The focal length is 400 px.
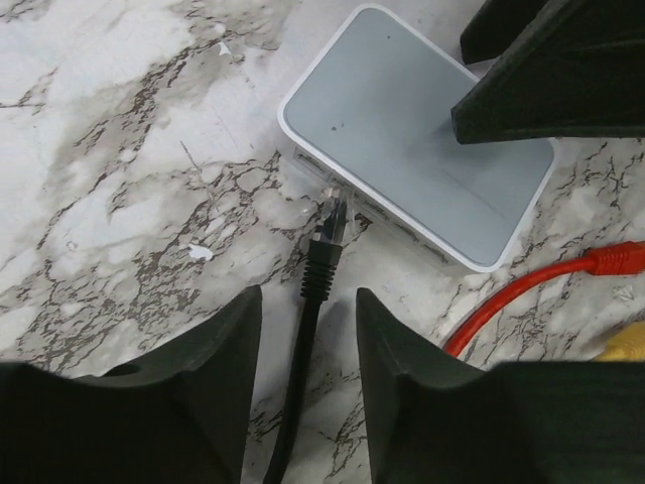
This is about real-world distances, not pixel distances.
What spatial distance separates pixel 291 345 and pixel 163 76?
0.393 feet

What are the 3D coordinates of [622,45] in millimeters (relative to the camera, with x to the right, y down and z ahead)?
(74, -50, 97)

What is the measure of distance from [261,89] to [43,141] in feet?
0.28

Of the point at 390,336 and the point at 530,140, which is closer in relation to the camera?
the point at 390,336

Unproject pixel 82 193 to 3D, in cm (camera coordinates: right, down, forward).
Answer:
(-9.2, -2.0, 14.7)

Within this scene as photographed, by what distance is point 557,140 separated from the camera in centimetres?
19.0

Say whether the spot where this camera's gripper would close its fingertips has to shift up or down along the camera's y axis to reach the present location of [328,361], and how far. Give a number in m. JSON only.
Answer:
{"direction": "down", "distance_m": 0.026}

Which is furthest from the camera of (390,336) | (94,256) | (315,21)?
(315,21)

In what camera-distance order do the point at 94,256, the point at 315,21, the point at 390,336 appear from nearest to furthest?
the point at 390,336 < the point at 94,256 < the point at 315,21

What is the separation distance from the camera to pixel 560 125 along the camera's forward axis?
115 mm

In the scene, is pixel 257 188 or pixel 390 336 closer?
pixel 390 336

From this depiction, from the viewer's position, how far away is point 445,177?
151 mm

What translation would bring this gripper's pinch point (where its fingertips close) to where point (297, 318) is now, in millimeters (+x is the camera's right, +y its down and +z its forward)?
(-4, 9, 7)

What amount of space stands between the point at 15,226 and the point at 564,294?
8.92 inches

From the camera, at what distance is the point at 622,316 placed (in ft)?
0.60

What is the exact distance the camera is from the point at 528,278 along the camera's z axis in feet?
0.56

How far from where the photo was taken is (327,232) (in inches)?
5.70

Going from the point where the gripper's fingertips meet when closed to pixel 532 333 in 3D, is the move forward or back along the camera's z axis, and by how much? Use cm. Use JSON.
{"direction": "forward", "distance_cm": 2.4}

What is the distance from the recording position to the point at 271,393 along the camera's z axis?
0.492 ft

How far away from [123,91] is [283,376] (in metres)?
0.13

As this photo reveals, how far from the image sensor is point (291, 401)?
0.486 feet

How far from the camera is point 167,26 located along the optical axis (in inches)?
6.37

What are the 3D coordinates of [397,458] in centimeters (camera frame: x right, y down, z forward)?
(1.2, 3.4, 6.4)

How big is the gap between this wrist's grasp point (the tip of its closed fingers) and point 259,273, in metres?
0.02

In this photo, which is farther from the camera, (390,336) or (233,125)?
(233,125)

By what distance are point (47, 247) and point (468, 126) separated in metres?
0.15
